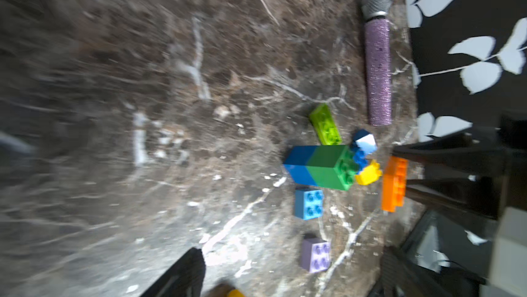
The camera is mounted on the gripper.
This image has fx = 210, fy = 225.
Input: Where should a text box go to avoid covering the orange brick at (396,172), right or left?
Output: Left
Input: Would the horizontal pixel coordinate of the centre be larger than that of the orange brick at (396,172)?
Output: No
